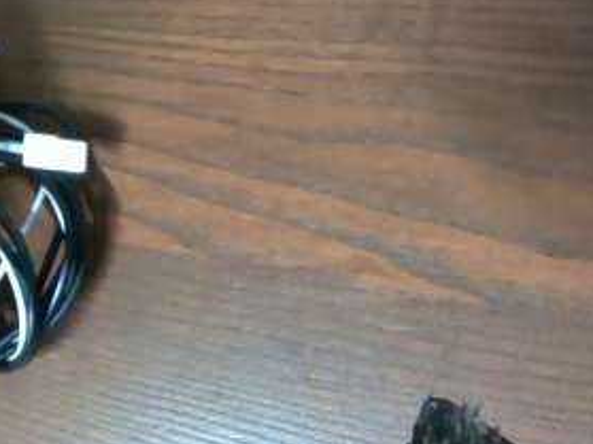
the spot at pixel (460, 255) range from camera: 25 cm
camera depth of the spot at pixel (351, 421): 25 cm
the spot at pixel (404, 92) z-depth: 27 cm
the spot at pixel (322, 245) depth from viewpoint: 26 cm
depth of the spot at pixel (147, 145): 29 cm
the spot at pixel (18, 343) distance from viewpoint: 27 cm
